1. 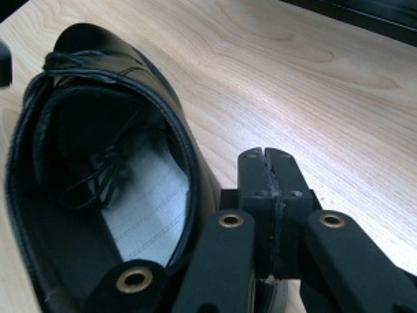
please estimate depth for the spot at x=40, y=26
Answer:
About 39.6 centimetres.
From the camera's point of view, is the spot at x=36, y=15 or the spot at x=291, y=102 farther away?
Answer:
The spot at x=36, y=15.
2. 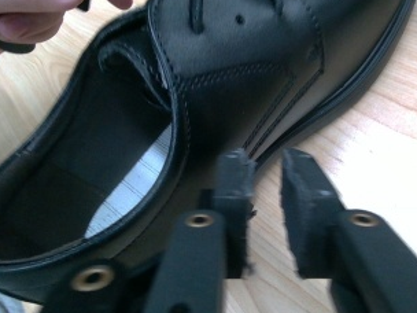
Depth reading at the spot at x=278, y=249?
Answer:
About 15.5 centimetres.
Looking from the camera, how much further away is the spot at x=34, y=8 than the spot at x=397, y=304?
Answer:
About 12.7 centimetres.
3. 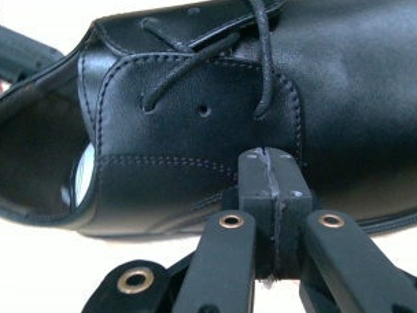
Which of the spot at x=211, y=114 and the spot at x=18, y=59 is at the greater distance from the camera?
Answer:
The spot at x=18, y=59.
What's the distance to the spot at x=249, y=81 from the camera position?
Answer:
About 9.9 centimetres.
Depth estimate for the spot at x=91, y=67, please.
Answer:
About 10.7 centimetres.
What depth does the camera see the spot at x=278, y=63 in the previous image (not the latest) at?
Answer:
About 11.9 centimetres.
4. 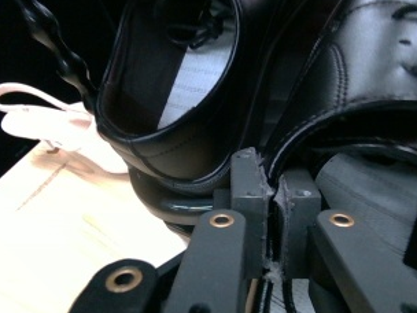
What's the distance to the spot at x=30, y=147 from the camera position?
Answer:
About 49.0 centimetres.
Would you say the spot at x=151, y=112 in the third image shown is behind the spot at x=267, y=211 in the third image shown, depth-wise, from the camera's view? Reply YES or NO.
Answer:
YES.
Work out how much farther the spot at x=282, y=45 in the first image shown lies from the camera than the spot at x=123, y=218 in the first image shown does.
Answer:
About 3.9 centimetres.
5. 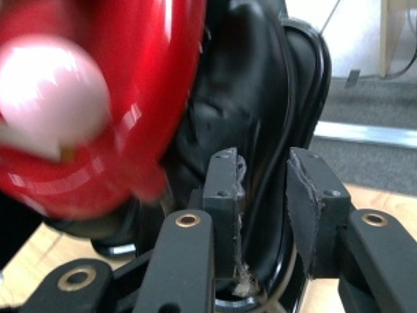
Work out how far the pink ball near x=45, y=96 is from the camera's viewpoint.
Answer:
About 9.3 centimetres.
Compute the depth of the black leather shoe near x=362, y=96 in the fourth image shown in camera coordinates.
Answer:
About 7.7 centimetres.
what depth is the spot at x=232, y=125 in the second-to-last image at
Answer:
About 18.4 centimetres.
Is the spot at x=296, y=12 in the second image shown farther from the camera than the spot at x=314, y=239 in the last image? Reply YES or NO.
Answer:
YES.
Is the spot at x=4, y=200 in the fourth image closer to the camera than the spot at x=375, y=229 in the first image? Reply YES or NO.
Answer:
NO.
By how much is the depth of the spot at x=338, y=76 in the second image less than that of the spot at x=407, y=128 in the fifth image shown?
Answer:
101.9 centimetres.
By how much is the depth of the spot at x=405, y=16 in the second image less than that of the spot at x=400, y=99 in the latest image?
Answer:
111.1 centimetres.
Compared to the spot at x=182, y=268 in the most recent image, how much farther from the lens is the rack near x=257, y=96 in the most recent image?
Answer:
About 19.5 centimetres.
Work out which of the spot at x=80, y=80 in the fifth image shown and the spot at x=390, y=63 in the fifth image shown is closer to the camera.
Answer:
The spot at x=80, y=80 in the fifth image shown.
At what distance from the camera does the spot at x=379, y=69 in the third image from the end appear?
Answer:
About 9.4 centimetres.
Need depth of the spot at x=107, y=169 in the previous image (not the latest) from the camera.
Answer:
About 38.9 centimetres.
